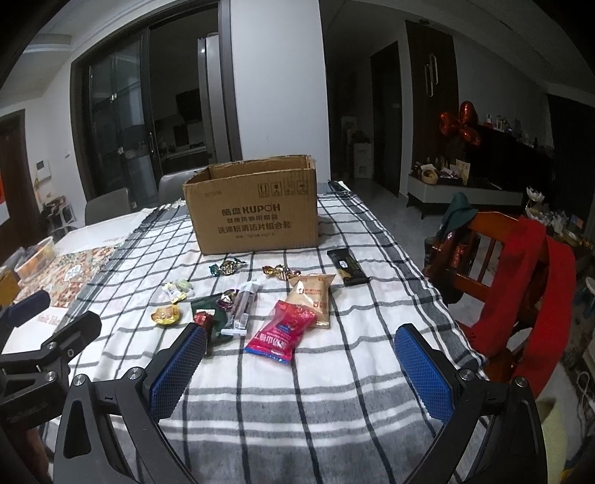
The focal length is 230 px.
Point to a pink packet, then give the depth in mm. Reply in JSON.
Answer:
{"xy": [284, 331], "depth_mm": 243}

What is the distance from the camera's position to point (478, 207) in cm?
216.4

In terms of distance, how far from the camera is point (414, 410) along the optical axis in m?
0.16

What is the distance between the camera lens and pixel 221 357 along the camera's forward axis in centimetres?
23.5

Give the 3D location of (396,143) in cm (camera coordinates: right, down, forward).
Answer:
(126.7, -128.8, 258.8)

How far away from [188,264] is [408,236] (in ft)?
6.23

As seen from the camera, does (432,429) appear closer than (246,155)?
Yes

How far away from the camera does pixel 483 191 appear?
2.02 metres

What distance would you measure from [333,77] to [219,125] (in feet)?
9.11

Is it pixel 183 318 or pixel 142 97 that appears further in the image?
pixel 142 97

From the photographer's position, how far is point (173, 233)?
560 millimetres

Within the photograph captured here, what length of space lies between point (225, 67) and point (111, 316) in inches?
61.05

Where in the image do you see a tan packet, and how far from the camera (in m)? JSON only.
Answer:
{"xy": [312, 298], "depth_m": 0.277}

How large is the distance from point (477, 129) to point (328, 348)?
301.6 centimetres

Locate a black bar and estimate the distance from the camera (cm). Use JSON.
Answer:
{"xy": [347, 266], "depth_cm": 36.0}

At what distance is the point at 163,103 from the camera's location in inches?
111.42

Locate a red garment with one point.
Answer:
[521,283]

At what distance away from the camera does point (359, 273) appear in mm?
341

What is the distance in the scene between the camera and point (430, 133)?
6.758 ft

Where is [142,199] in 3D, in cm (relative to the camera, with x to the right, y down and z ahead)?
(-133.1, -38.9, 163.9)

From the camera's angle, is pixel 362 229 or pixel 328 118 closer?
pixel 362 229
